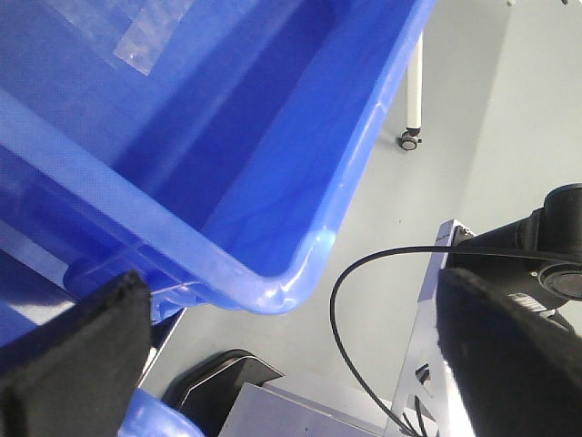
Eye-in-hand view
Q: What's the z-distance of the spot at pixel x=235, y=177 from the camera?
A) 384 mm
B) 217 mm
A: A) 384 mm
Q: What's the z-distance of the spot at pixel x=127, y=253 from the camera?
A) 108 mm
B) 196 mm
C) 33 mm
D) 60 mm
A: B) 196 mm
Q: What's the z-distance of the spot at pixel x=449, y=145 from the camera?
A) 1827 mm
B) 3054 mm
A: A) 1827 mm
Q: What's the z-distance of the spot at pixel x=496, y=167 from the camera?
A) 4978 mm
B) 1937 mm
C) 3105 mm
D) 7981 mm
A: B) 1937 mm
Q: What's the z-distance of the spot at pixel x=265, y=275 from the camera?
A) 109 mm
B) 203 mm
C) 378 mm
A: B) 203 mm
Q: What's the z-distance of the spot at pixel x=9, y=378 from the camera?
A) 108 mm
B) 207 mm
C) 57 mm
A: C) 57 mm
